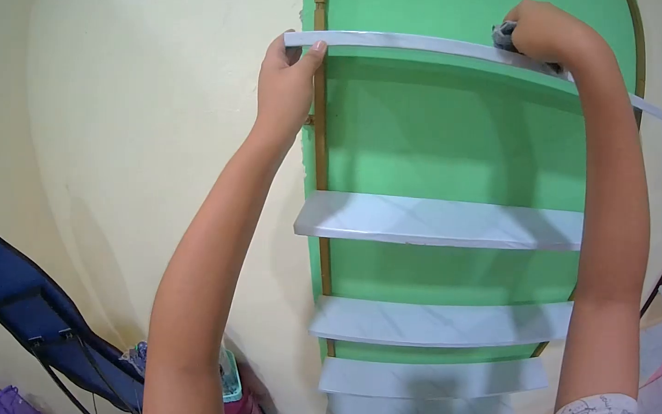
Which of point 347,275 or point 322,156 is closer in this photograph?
point 322,156

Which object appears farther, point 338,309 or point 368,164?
point 338,309

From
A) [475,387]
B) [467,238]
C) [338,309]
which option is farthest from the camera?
[475,387]

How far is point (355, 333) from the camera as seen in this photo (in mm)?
466

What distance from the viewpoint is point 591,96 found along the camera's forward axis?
0.126 metres

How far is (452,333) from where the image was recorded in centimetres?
45.2

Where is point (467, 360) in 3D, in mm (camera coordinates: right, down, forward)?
(334, 387, 576)

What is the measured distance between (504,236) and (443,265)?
18.8cm

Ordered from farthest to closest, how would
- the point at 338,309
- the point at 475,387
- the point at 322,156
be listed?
the point at 475,387
the point at 338,309
the point at 322,156

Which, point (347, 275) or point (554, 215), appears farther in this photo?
point (347, 275)

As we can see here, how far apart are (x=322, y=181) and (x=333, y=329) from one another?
0.855 ft

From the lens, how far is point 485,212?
0.385 m

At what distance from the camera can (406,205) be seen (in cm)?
40.5

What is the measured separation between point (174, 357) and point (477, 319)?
50.9 centimetres

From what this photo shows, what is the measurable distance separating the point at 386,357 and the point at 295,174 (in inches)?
19.41

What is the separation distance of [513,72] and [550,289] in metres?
0.470

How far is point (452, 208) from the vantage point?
0.396 metres

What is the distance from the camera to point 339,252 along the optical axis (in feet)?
1.801

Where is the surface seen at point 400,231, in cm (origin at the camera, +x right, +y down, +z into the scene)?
(8.9, 3.1, 35.7)

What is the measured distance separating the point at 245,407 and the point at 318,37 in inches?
36.68

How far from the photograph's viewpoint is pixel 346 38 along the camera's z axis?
0.262 metres

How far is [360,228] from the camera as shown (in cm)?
36.2

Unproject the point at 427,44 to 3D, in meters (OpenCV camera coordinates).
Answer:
(0.097, -0.169, 0.247)
